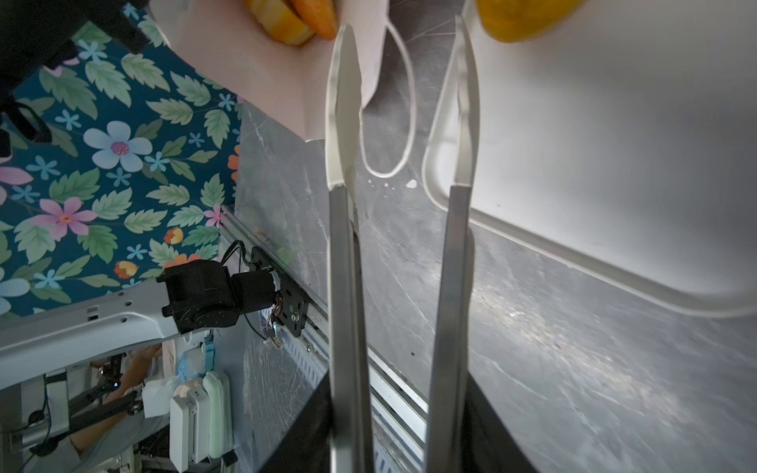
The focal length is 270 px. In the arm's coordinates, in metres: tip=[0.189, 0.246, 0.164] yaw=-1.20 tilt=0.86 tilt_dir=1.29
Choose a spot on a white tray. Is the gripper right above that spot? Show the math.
White tray: at (616, 173)
Spot straight below the gripper: (526, 299)
Error right in the image ≈ 0.055 m
Error up in the image ≈ 0.084 m
Image right, in the arm's axes = (cos(yaw), sin(yaw)) = (cos(-1.20), sin(-1.20)) = (0.362, -0.932)
Image up, in the arm's axes = (-sin(yaw), cos(yaw)) = (0.932, 0.362)
Move = error right · image right + error up · image up = 0.055 · (0.362, -0.932) + 0.084 · (0.932, 0.362) = (0.098, -0.021) m
New position = tip + move = (0.189, 0.246) + (0.098, -0.021) = (0.287, 0.225) m
Length of the move = √(0.098² + (-0.021)²) = 0.100 m
Lined up (within 0.02 m)? 0.100 ≥ 0.02, so no
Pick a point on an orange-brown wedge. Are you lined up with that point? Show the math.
Orange-brown wedge: at (316, 20)
Spot straight below the gripper: (526, 299)
Error right in the image ≈ -0.187 m
Error up in the image ≈ 0.261 m
Image right, in the arm's axes = (cos(yaw), sin(yaw)) = (cos(-1.20), sin(-1.20)) = (0.362, -0.932)
Image up, in the arm's axes = (-sin(yaw), cos(yaw)) = (0.932, 0.362)
Move = error right · image right + error up · image up = -0.187 · (0.362, -0.932) + 0.261 · (0.932, 0.362) = (0.176, 0.269) m
New position = tip + move = (0.189, 0.246) + (0.176, 0.269) = (0.365, 0.515) m
Length of the move = √(0.176² + 0.269²) = 0.321 m
Lined up (within 0.02 m)? 0.321 ≥ 0.02, so no
